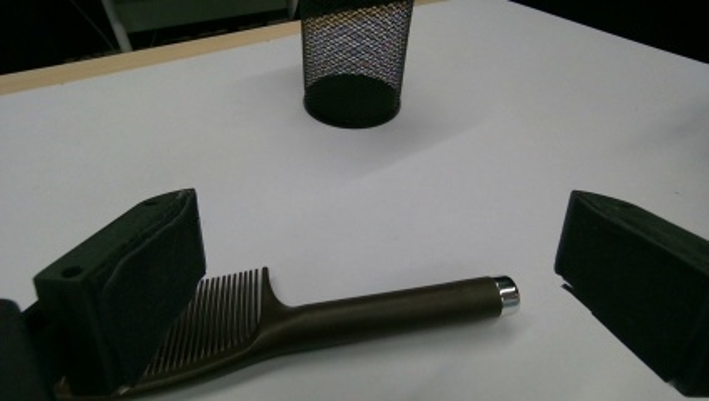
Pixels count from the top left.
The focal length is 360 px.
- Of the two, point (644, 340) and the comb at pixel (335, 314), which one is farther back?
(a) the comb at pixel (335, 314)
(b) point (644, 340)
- a
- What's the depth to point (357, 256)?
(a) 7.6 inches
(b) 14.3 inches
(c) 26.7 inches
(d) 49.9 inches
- a
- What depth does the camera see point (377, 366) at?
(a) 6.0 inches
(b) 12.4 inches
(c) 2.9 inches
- a
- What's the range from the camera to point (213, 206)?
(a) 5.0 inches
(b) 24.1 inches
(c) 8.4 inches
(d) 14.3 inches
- c
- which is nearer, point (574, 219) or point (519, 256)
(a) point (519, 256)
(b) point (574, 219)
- b
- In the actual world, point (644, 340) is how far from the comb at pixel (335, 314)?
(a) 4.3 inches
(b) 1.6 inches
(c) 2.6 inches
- a
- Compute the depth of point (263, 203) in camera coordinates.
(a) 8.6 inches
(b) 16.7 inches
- a
